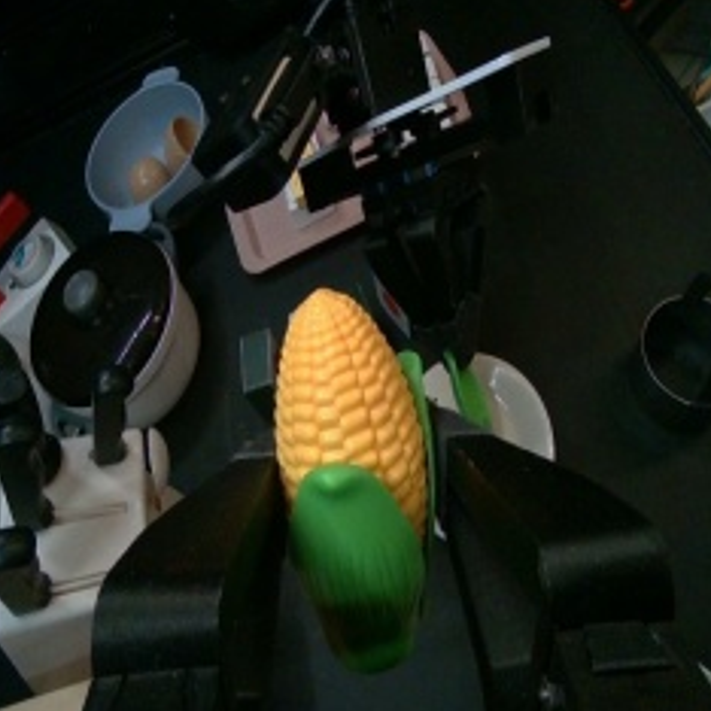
> How far is pixel (x=426, y=633) away from pixel (x=411, y=220), in m? Return JSON.
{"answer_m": 0.225}
> Roughly how far is pixel (x=50, y=657) from pixel (x=408, y=53) in the actual scene, in m? Return JSON.
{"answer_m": 0.315}
> Tell me how far into the scene pixel (x=426, y=633) sits, measured from the camera. Give it in m. Return JSON.
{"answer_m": 0.319}
> In this picture, how far from the camera is pixel (x=429, y=308), in m? Return JSON.
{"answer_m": 0.210}
> From where the camera sits, does pixel (x=147, y=508) lie nearer than pixel (x=408, y=53)? Return JSON.
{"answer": false}
> For the log: distance between pixel (x=429, y=308) and pixel (x=432, y=335), in m? Return JSON.
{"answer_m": 0.009}
> How far off is pixel (x=411, y=220) from whoever took this picture, in m? Return JSON.
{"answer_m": 0.187}
